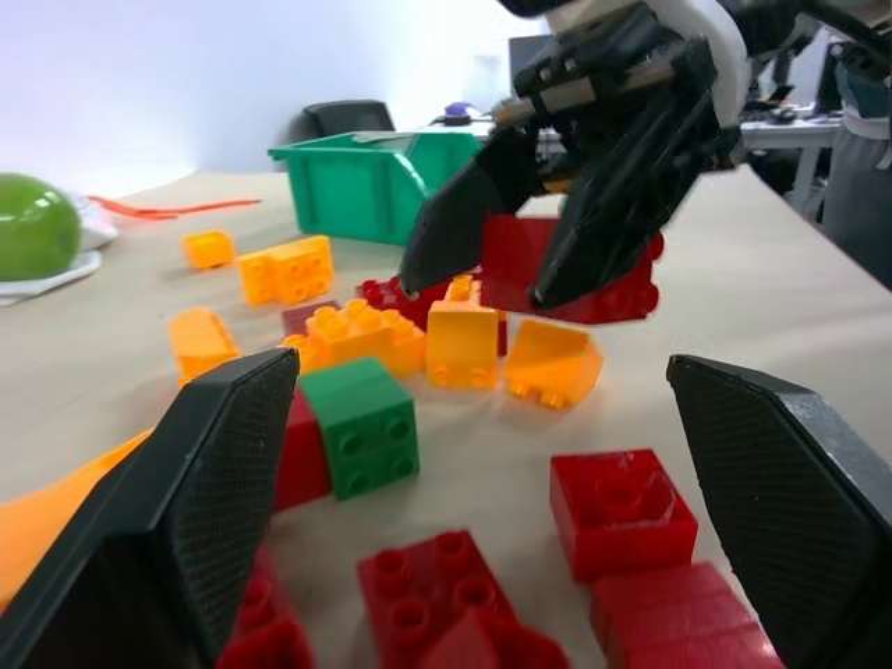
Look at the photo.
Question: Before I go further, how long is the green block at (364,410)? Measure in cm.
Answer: 4.3 centimetres.

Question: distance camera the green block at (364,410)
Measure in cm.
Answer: Estimated at 17.0 centimetres.

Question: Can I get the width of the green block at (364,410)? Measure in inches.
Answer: I'd put it at 1.2 inches.

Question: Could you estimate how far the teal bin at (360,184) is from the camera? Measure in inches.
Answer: It's roughly 17.1 inches from the lens.

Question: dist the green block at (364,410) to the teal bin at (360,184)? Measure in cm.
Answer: About 30.4 centimetres, straight-line.

